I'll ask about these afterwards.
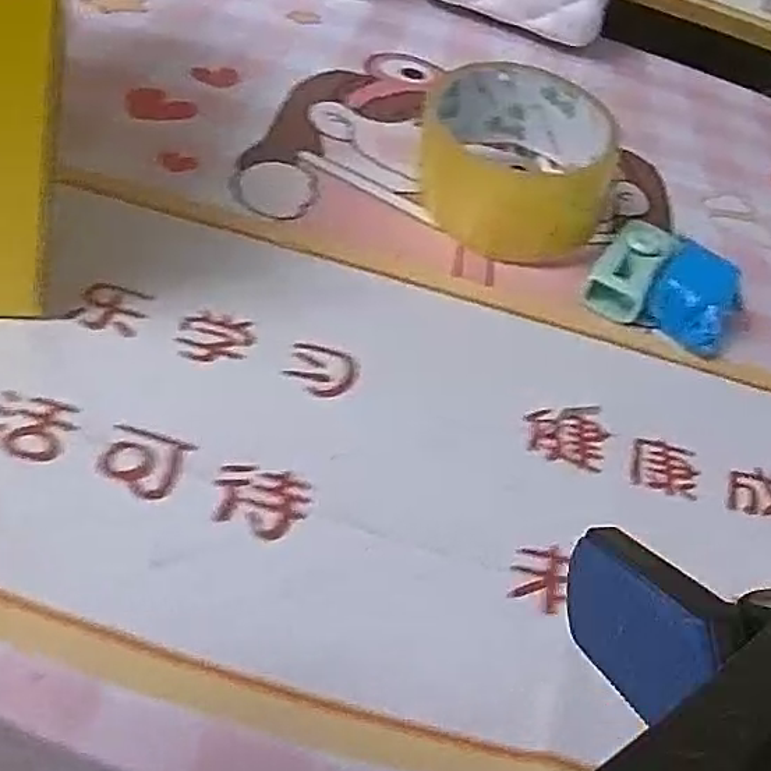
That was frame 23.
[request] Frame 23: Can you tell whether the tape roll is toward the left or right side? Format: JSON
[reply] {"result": "right"}
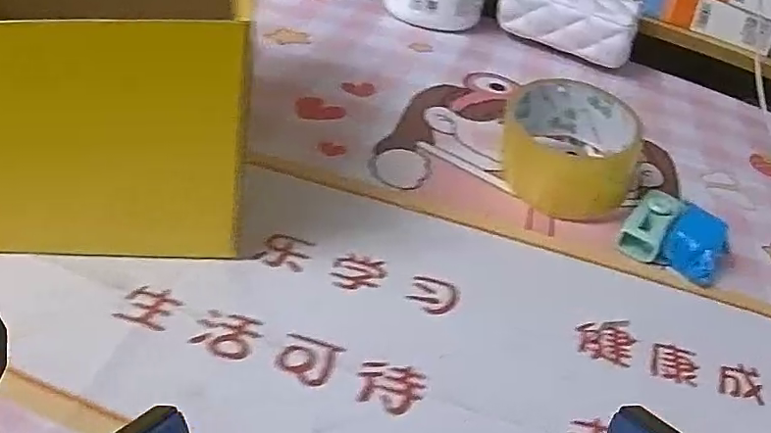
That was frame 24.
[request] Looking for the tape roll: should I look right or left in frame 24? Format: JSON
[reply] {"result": "right"}
